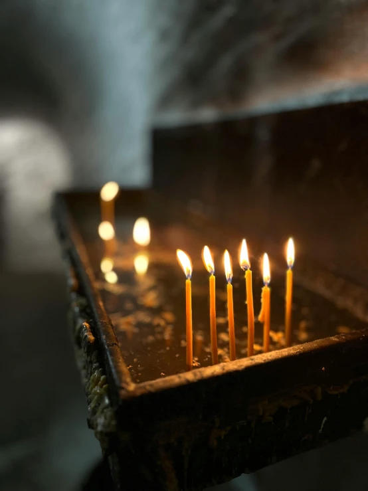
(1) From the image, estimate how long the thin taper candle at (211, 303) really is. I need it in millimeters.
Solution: 120 mm
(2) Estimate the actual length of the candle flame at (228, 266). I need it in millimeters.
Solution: 34 mm
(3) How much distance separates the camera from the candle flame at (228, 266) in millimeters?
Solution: 531 mm
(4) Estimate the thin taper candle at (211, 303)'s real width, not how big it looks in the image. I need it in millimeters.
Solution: 6 mm
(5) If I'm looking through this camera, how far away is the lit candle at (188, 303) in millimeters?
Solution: 512 mm
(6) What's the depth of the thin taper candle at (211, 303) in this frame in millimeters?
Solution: 512 mm
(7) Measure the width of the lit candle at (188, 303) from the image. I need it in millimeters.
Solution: 5 mm
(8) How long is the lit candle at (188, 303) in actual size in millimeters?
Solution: 122 mm
